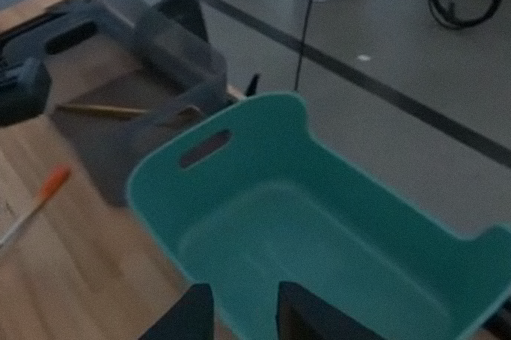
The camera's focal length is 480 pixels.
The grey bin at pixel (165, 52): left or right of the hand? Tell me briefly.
From what I can see, left.
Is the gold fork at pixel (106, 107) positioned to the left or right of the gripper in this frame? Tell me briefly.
Left, judging by the image.
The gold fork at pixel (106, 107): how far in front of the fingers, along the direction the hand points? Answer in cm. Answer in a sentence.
I'd say 39.5 cm.
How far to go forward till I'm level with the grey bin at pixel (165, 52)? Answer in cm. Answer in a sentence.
That'd be 42.0 cm.
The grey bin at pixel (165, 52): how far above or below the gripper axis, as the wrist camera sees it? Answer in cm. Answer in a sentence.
Nudge it 4.1 cm up.
